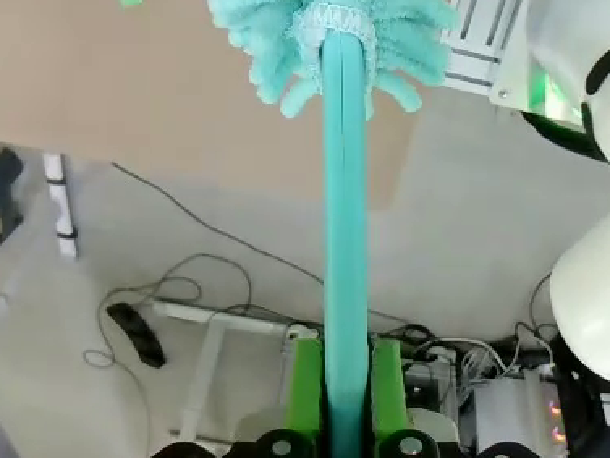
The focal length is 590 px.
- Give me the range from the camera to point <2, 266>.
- 2.10 m.
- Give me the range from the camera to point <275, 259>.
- 1.88 m.
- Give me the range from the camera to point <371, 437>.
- 0.12 m.
